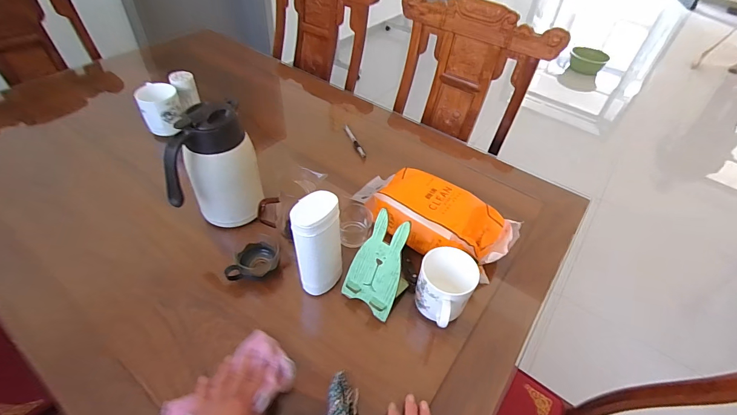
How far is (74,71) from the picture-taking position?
127.2 centimetres

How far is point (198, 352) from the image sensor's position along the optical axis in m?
0.56

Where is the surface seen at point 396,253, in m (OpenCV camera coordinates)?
(0.043, 0.071, 0.563)

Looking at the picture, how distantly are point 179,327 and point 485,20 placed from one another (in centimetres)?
108.1

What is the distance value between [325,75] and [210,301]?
1.10 m

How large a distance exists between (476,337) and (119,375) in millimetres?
554

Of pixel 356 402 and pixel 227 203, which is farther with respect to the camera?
pixel 227 203

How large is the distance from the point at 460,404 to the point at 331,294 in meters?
0.27

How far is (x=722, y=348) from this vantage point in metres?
1.83

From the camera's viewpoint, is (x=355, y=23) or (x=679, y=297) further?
(x=679, y=297)

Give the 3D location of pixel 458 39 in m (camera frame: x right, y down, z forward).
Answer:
(0.276, -0.518, 1.122)

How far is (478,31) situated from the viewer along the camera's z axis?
1.08m

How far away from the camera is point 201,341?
0.58 meters

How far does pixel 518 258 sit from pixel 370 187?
349 millimetres

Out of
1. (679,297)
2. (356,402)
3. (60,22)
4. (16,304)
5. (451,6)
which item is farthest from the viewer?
(679,297)

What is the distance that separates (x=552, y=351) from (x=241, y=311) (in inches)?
54.56

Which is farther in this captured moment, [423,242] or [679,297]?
[679,297]

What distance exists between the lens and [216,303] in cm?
64.1

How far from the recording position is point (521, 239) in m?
0.78

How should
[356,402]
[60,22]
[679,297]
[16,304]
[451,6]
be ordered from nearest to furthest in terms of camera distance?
[356,402] → [16,304] → [451,6] → [60,22] → [679,297]

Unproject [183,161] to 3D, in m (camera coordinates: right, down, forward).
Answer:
(-0.331, -0.082, 0.654)

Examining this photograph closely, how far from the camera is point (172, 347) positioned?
22.10 inches

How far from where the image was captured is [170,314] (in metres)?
0.62
